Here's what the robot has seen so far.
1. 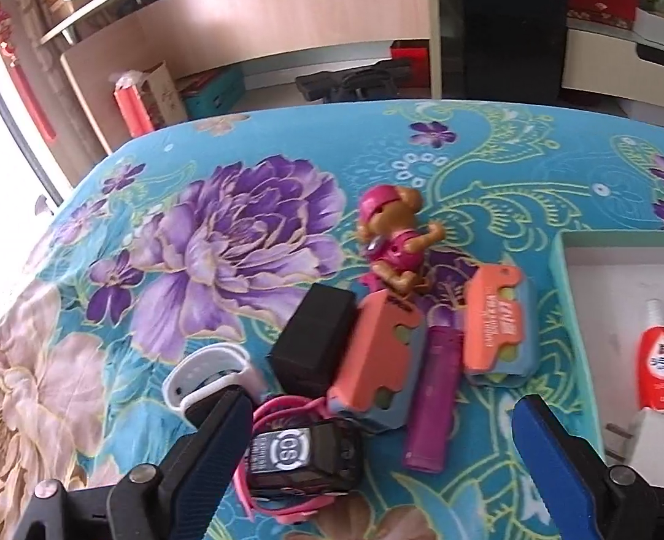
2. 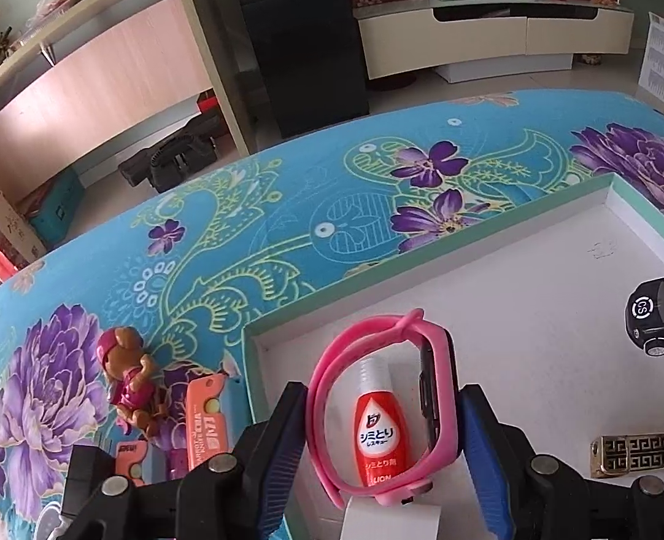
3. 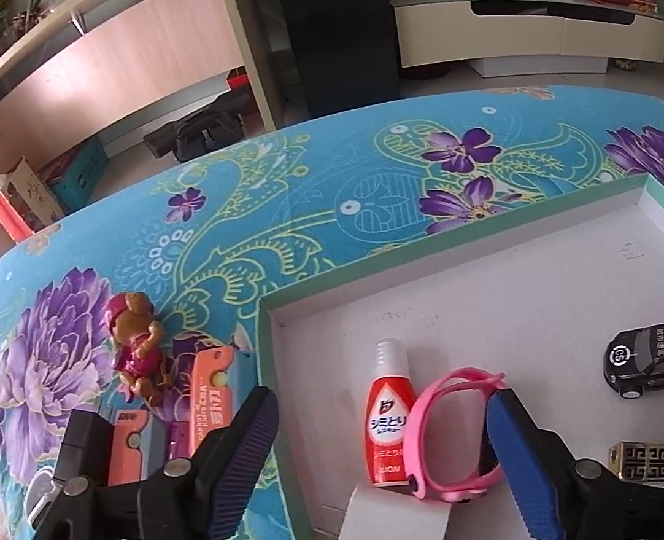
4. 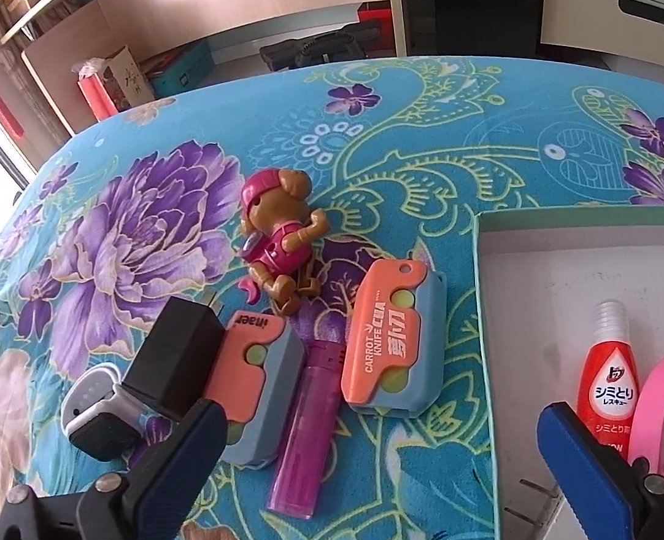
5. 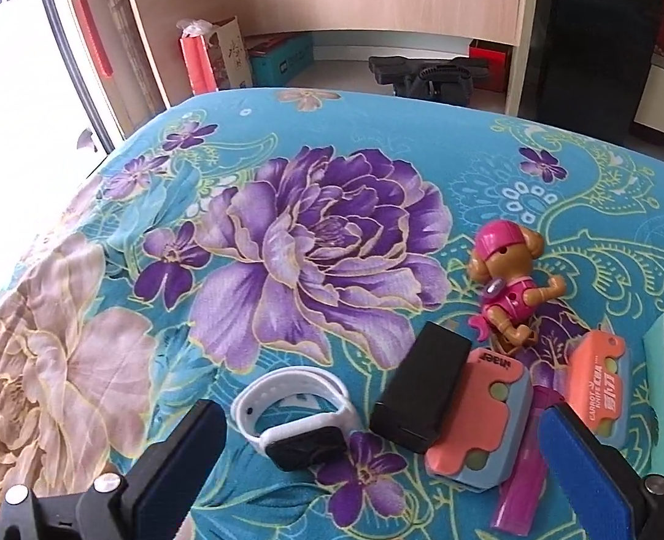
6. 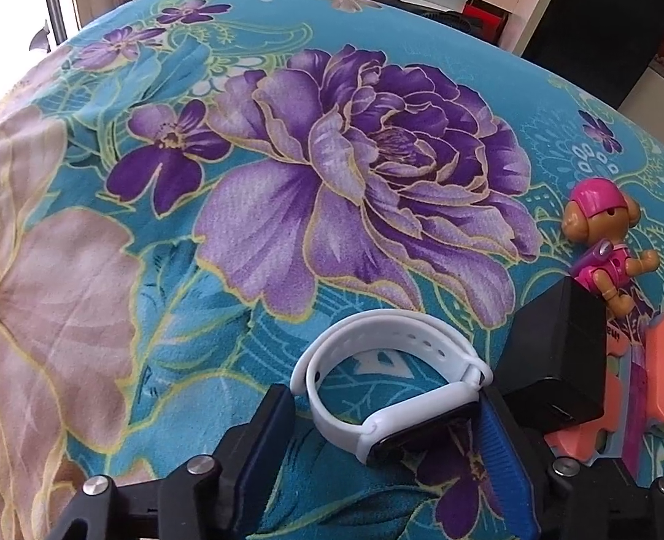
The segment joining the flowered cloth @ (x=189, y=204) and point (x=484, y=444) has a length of 6.0 inches.
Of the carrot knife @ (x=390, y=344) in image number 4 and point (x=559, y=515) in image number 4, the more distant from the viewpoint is the carrot knife @ (x=390, y=344) in image number 4.
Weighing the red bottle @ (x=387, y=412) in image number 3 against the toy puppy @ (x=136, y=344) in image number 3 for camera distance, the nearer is the red bottle.
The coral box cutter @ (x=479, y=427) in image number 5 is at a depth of 6.0 inches.
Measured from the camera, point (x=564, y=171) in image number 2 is 10.7 inches away.
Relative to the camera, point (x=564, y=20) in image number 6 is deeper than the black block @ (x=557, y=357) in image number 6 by 26.4 inches.
